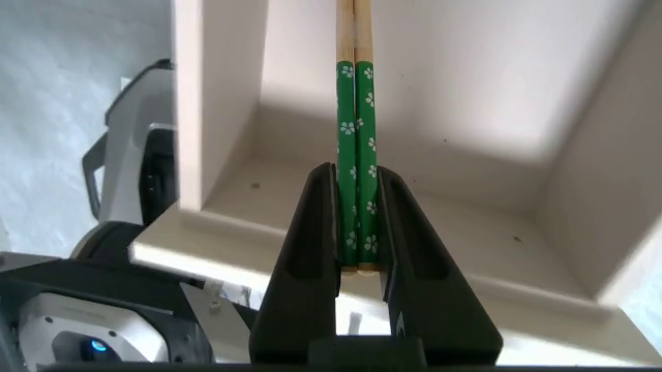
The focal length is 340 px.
Along the optical axis, the surface at column 91, row 106 is offset behind the surface at column 467, row 103 by 45.3 cm.
Measured point to point, the open drawer seen at column 471, row 114 and the surface at column 318, row 152 are 16.5 cm apart.
From the lens, the surface at column 242, row 175 is about 33.4 cm away.
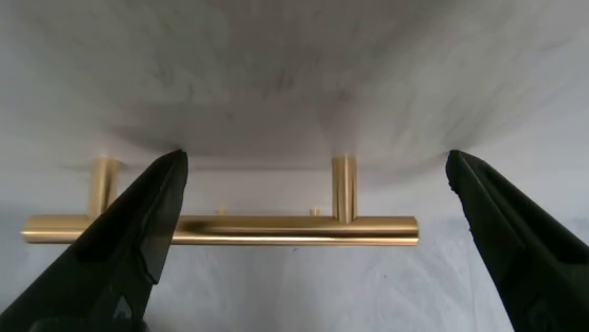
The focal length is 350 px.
Along the optical axis, the surface at column 249, row 158 is offset behind the surface at column 90, row 277 by 7.0 cm.
Measured point to point, the handle seen at column 221, row 230 and the surface at column 341, row 146 are 5.5 cm apart.
From the lens, the handle seen at column 221, row 230 is about 13.2 cm away.
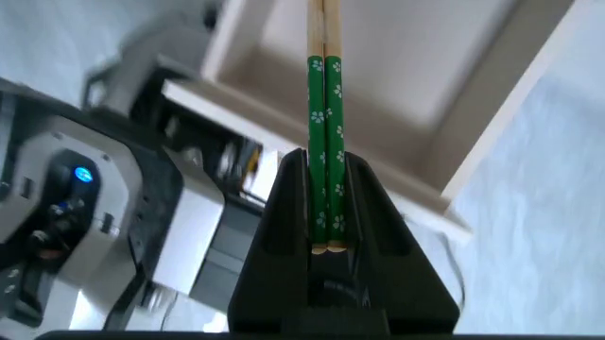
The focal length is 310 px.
Along the optical axis, the surface at column 117, row 78 is offset behind the open drawer seen at column 377, row 85 by 13.9 cm.
Measured point to point, the open drawer seen at column 377, row 85 and the surface at column 506, row 46 are 17.3 cm apart.
From the lens, the surface at column 528, row 176 is about 82.2 cm away.
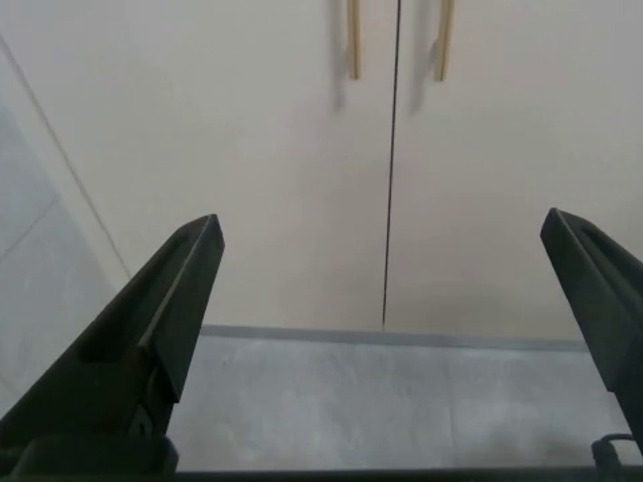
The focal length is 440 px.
Along the optical axis, the grey floor seen at column 393, row 402 is offset behind the double cabinet doors seen at column 529, row 161 by 26.0 cm.
Measured point to point, the grey floor seen at column 393, row 402 and the double cabinet doors seen at column 529, row 161 are 45.4 cm apart.
From the lens, the surface at column 280, row 155 is about 48.8 cm away.
